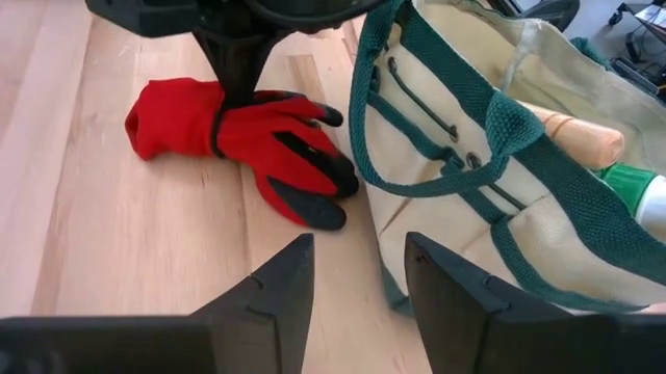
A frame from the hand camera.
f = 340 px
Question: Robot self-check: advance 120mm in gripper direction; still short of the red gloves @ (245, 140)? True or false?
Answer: true

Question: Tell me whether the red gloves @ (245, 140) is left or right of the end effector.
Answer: left

